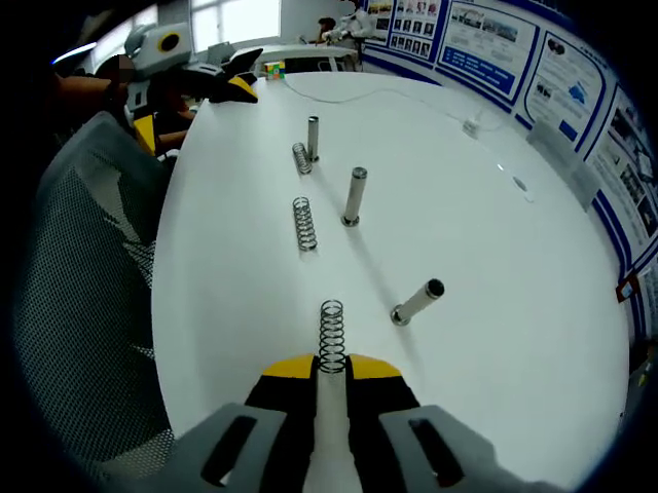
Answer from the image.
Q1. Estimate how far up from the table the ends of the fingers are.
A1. 18 millimetres

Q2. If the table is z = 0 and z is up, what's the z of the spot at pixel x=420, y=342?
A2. 0 millimetres

